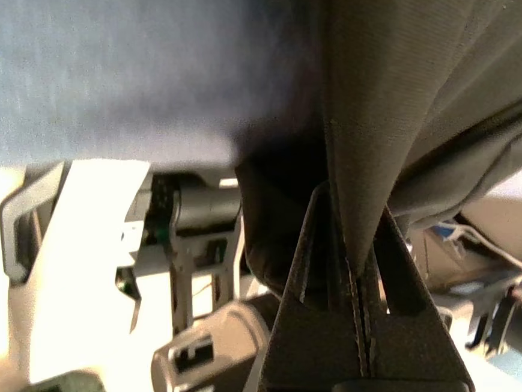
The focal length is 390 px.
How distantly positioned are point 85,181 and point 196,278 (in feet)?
0.91

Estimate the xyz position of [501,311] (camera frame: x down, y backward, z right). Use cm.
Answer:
(16.7, -52.0, 34.4)

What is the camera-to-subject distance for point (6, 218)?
0.51 m

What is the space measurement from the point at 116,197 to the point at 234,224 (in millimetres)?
218

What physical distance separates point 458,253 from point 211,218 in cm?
102.7

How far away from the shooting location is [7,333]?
657 millimetres

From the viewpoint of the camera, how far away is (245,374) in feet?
1.05

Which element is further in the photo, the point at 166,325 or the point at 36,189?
the point at 166,325

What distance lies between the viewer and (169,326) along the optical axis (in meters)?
0.79

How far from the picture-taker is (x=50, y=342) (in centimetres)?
63.0

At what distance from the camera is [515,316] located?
51.2cm

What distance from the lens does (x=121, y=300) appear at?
666mm

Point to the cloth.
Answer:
[407, 90]

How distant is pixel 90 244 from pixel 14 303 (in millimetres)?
156

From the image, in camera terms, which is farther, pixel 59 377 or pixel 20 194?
pixel 59 377

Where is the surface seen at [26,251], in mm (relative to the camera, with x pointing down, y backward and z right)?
(75, -562, -312)

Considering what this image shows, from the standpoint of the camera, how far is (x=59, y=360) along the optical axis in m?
0.66
